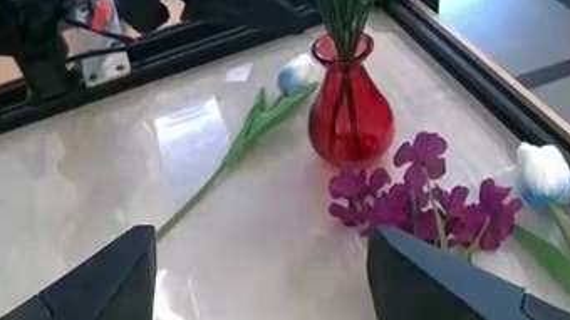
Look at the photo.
TCP to the white bud at x=545, y=175 along tool axis: 236mm
lateral gap to the white bud at x=545, y=175: right by 202mm
